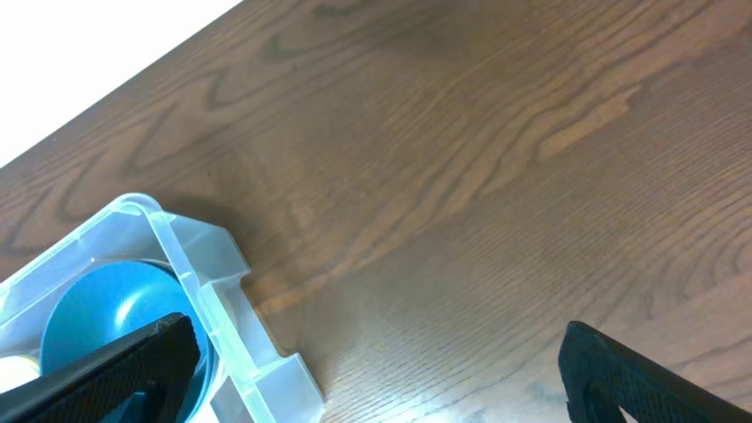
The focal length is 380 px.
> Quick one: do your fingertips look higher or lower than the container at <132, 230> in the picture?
lower
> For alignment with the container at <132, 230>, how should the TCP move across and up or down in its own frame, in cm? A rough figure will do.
left by 22 centimeters / down by 9 centimeters
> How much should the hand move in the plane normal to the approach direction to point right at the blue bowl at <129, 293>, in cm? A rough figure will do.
left by 25 centimeters / down by 17 centimeters
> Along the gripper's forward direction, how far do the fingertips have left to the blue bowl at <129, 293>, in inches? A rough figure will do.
10 inches
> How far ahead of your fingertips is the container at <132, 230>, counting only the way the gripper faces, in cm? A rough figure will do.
24 centimeters
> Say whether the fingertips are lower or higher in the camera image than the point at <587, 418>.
higher
